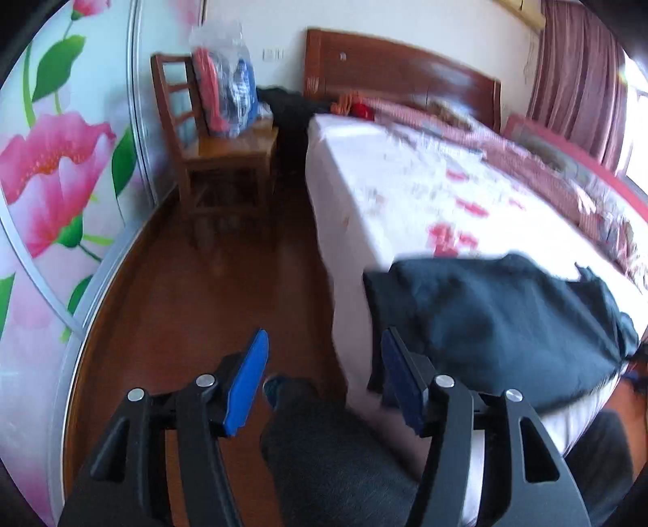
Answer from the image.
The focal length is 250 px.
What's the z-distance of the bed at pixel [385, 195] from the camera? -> 49.7 centimetres
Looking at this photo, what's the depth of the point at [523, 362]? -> 19.5 centimetres
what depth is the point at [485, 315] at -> 22.0 centimetres
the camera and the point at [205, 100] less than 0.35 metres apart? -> no
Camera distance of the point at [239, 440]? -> 55.4 centimetres
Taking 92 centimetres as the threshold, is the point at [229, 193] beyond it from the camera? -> yes
